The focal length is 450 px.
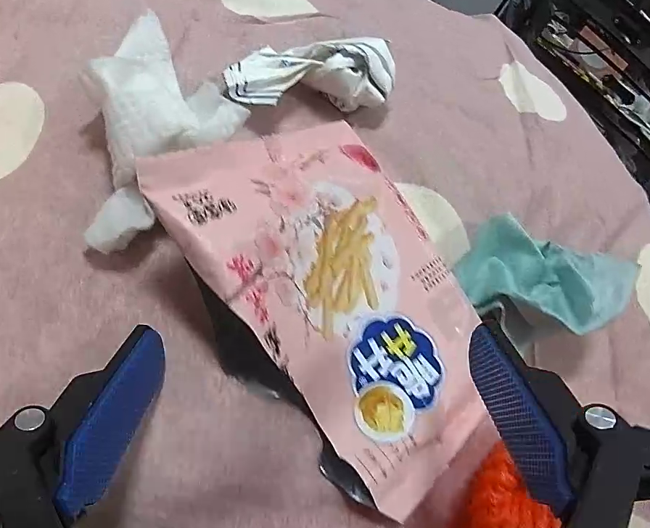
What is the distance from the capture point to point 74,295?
4.84 inches

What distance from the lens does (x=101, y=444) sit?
7.7cm

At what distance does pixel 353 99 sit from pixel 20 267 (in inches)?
6.10

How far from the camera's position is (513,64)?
0.968 ft

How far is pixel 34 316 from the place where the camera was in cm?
11.4

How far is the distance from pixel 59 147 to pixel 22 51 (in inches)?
3.15

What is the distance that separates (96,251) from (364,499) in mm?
116

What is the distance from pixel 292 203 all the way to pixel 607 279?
160 millimetres

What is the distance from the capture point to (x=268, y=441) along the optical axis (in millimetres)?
124

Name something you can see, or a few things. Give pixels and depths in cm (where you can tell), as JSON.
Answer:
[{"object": "foam net", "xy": [503, 527]}, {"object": "striped wrapper", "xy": [318, 74], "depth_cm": 18.7}, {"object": "metal rack", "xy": [622, 27], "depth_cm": 60.5}, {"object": "pink snack bag", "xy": [325, 302], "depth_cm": 13.7}, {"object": "white tissue", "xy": [151, 106], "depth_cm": 13.2}]

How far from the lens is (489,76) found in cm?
27.3

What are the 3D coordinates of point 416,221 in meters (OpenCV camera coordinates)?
(0.037, -0.017, 0.177)

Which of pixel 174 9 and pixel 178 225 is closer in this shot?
pixel 178 225

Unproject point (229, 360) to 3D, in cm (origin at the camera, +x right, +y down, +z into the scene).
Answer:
(-2.9, 2.9, 13.1)

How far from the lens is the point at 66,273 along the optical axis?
125 millimetres

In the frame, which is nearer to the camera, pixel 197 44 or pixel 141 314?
pixel 141 314

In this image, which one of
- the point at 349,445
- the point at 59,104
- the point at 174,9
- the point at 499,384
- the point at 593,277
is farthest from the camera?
the point at 174,9

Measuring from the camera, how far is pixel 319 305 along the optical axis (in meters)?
0.135
